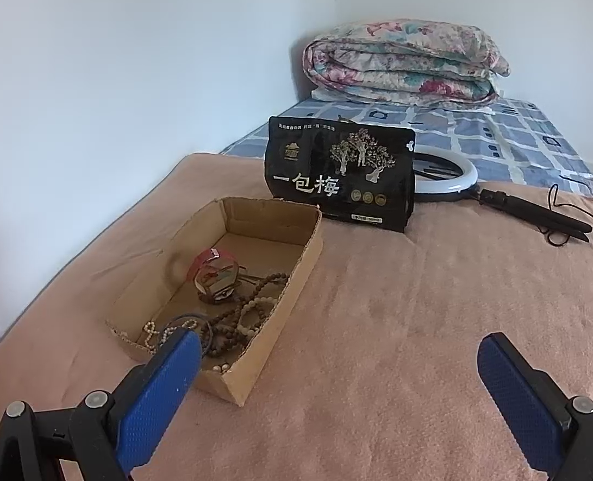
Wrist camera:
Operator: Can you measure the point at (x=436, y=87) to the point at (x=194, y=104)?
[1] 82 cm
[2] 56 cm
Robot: [1] 82 cm
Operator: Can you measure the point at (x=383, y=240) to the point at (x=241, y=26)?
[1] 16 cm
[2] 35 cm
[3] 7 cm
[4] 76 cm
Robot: [4] 76 cm
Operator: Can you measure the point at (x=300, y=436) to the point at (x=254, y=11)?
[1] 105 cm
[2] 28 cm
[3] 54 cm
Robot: [1] 105 cm
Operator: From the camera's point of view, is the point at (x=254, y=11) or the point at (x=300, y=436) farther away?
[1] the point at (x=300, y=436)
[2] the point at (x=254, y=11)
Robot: [2] the point at (x=254, y=11)
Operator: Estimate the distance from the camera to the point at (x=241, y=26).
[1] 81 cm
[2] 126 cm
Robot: [1] 81 cm
